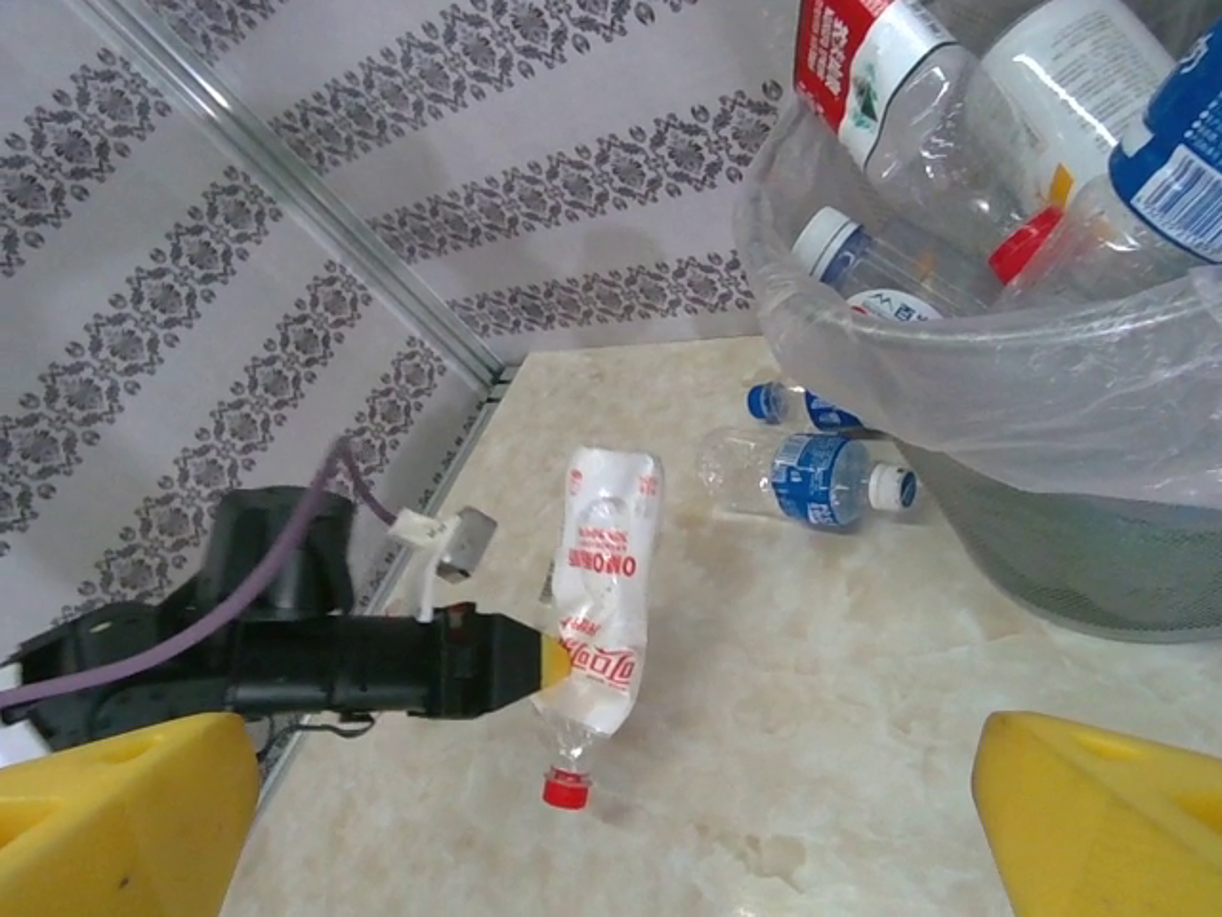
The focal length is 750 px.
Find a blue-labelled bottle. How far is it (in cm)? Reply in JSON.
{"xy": [816, 478], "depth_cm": 51.9}
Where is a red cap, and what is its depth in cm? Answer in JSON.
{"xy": [1012, 256], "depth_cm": 29.1}
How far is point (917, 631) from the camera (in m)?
0.478
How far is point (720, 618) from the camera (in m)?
0.569
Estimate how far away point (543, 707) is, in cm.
49.3
